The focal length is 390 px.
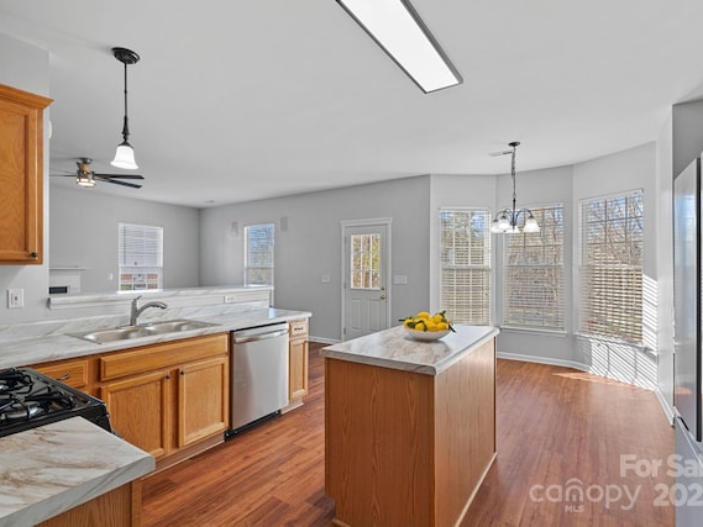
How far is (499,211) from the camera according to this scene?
5.61 meters

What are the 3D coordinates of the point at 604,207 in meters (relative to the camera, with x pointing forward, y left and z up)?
(4.73, -3.11, 0.68)

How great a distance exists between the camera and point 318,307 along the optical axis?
675cm

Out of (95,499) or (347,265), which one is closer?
(95,499)

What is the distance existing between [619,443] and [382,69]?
10.9 feet

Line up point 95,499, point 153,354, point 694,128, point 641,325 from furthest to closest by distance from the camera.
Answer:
1. point 641,325
2. point 694,128
3. point 153,354
4. point 95,499

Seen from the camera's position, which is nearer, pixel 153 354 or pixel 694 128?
pixel 153 354

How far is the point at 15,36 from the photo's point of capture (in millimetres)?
2232

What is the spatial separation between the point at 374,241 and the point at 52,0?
15.5 ft

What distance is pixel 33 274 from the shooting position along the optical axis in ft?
7.66

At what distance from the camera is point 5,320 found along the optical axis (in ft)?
7.26

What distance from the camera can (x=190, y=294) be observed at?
343 centimetres

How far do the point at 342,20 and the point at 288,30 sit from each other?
1.07 ft

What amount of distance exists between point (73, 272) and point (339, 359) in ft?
21.0

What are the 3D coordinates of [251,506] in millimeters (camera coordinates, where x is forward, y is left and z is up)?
(2178, 566, -1376)

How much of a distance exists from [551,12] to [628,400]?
3716mm

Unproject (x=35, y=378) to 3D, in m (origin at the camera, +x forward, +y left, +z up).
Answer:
(1.52, 1.24, -0.45)

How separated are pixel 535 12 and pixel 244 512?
3130 millimetres

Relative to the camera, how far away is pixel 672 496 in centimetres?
231

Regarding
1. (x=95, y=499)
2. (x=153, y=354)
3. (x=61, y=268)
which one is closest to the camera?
(x=95, y=499)

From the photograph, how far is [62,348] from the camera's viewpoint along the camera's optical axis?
2.07 metres

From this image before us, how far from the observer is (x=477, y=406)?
230 centimetres

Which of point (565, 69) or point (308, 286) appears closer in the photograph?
point (565, 69)
